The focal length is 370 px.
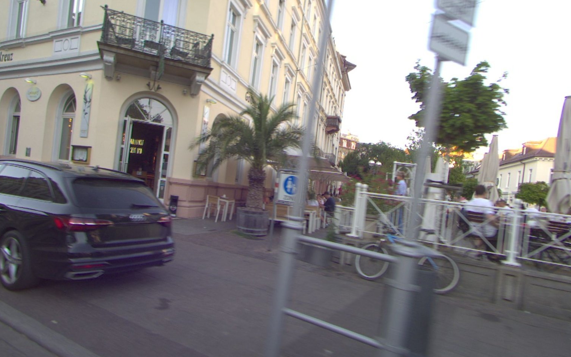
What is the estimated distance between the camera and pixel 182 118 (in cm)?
1200

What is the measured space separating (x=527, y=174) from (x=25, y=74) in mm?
54907

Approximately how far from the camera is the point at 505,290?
5680 millimetres

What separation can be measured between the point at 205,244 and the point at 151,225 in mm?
3548

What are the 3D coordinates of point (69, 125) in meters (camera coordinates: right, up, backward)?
(-7.83, 1.87, -13.15)

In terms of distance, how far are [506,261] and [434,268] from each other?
147 cm

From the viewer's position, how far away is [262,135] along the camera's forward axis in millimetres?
10235

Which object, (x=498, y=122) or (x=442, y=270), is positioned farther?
(x=498, y=122)

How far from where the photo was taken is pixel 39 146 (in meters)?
12.5

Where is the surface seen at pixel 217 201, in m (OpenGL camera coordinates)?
(-2.32, -0.74, -12.49)

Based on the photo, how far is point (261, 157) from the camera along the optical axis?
11.1 meters

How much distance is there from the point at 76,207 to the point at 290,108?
743 cm

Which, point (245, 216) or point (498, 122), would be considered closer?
point (498, 122)

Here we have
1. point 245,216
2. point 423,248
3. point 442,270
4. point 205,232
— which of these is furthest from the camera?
point 245,216

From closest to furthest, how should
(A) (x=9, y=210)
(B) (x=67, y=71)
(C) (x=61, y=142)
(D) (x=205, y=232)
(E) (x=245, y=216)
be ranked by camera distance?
(A) (x=9, y=210)
(D) (x=205, y=232)
(E) (x=245, y=216)
(B) (x=67, y=71)
(C) (x=61, y=142)

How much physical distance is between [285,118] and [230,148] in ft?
6.45

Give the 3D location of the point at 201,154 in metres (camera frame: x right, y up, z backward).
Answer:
(-2.40, 0.64, -10.47)

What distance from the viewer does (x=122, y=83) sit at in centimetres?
1124

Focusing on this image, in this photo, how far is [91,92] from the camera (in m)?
11.2

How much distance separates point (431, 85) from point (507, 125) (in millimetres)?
5661

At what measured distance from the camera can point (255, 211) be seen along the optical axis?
10673mm

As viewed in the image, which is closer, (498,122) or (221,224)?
(498,122)

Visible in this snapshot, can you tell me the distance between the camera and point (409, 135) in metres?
73.4
